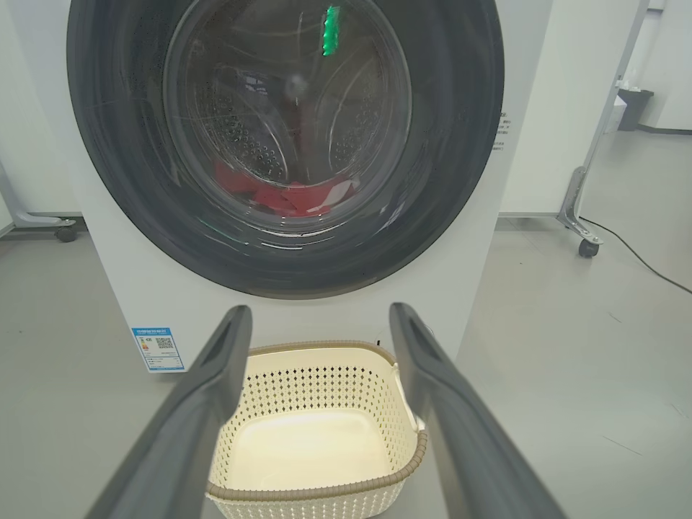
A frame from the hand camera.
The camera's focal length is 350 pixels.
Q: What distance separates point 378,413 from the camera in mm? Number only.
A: 535
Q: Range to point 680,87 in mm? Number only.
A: 2393
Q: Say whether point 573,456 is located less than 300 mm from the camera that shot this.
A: No
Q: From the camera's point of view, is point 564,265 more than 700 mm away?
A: Yes
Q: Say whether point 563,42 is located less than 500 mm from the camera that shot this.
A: No
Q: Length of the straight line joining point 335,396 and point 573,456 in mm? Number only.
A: 362
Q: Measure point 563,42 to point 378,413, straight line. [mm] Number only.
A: 955
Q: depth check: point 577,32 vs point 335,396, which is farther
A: point 577,32
